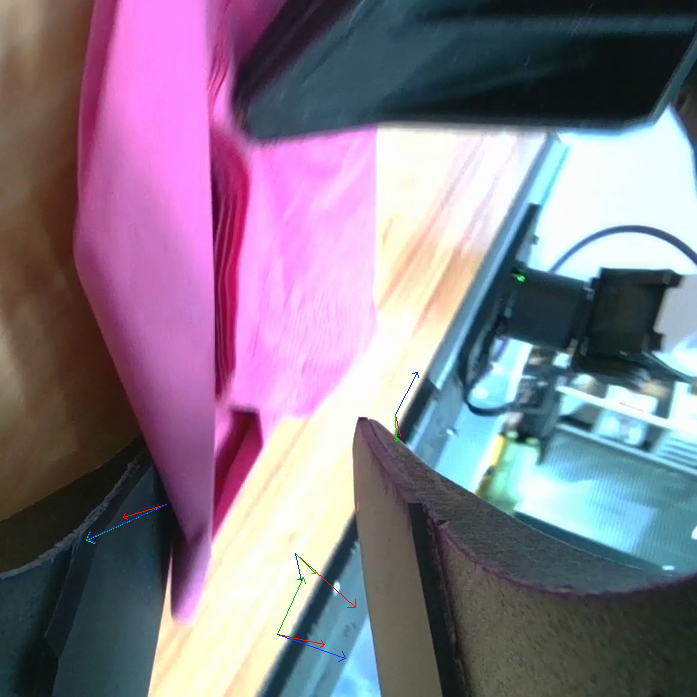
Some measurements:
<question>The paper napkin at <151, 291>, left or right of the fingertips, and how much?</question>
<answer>Maybe 1.9 cm left.</answer>
